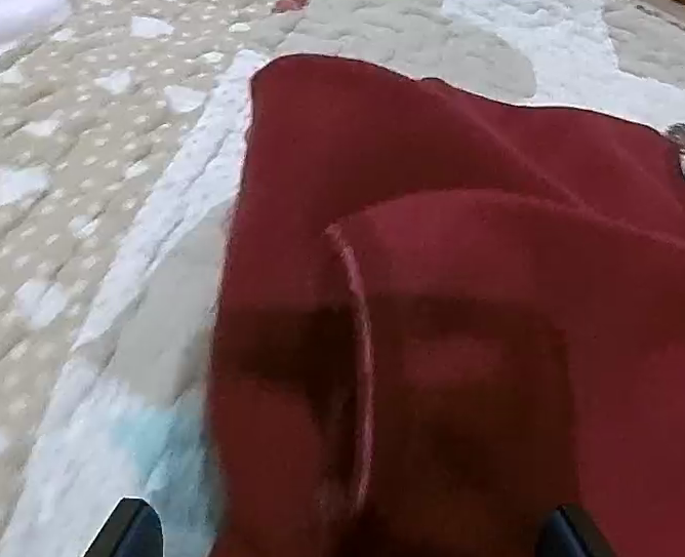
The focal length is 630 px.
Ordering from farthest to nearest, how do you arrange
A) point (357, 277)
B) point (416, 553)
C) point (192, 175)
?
point (192, 175), point (357, 277), point (416, 553)

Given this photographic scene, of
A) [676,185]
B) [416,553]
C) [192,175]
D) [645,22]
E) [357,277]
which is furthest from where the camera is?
[645,22]

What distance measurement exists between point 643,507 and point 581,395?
28 millimetres

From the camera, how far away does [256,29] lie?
250 millimetres

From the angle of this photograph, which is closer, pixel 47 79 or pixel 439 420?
pixel 439 420

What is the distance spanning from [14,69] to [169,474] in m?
0.16

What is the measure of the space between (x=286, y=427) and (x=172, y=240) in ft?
0.24

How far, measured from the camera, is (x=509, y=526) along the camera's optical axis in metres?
0.10

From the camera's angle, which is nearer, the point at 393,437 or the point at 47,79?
the point at 393,437

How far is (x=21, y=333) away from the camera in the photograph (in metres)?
0.14

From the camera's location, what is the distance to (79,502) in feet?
0.39

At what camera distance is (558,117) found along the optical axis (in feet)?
0.72

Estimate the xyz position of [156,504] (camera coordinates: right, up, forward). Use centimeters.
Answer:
(-3.9, -4.6, 12.2)

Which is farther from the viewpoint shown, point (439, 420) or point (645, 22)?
point (645, 22)

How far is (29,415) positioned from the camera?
12.7 centimetres

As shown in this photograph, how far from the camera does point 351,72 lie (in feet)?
0.48

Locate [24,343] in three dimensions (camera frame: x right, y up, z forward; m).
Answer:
(-0.076, -0.014, 0.138)

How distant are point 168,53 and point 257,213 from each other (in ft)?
0.39

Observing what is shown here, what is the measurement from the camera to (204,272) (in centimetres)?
16.5

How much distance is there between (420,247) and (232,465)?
56mm

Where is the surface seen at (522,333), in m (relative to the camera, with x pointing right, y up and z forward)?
(0.036, -0.010, 0.121)

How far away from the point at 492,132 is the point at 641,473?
0.291 ft

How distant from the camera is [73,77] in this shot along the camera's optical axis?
20.4 centimetres
